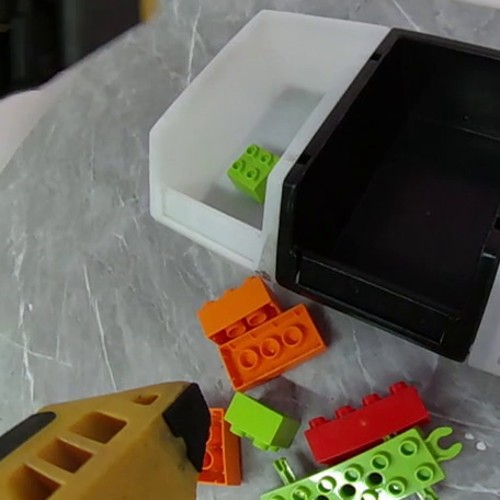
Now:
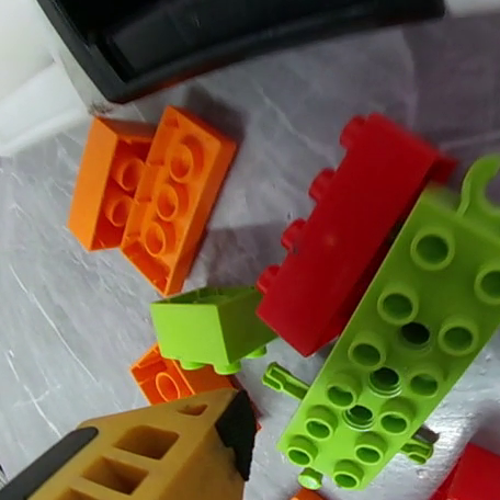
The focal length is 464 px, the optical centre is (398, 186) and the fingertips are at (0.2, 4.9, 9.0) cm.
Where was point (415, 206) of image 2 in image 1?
[407, 430]
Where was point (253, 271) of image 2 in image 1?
[294, 409]
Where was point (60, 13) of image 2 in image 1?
[288, 222]
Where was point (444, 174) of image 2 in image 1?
[423, 423]
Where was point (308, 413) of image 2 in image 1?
[296, 488]
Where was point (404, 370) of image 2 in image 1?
[360, 491]
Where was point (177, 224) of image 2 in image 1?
[266, 361]
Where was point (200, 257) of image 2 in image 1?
[265, 384]
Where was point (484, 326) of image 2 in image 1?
[408, 489]
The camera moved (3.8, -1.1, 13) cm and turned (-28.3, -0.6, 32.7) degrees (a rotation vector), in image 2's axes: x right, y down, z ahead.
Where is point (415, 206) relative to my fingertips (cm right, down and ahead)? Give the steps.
Same point in image 1: (407, 430)
Lens distortion: too large to triangulate
Depth by eye: about 10.0 cm
Right of the camera = (x - centre x) * depth / focal length = (415 - 398) * 10.0 / 464 = 0.4 cm
Down from the camera = (y - centre y) * depth / focal length = (206 - 186) * 10.0 / 464 = 0.4 cm
From the fingertips = (right, down, depth) - fingertips = (0.4, 0.4, 10.0) - (0.2, 4.9, 9.0) = (0.2, -4.5, 1.0) cm
Would the fingertips close on that exact spot? no
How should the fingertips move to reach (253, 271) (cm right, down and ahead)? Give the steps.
Same point in image 1: (294, 409)
Lens distortion: too large to triangulate
Depth by eye: about 15.6 cm
Right of the camera: about -5.1 cm
Down from the camera: about 3.0 cm
From the fingertips = (right, down, depth) - fingertips = (-5.1, 3.0, 15.6) - (0.2, 4.9, 9.0) = (-5.3, -1.9, 6.6) cm
Would the fingertips close on that exact spot? no
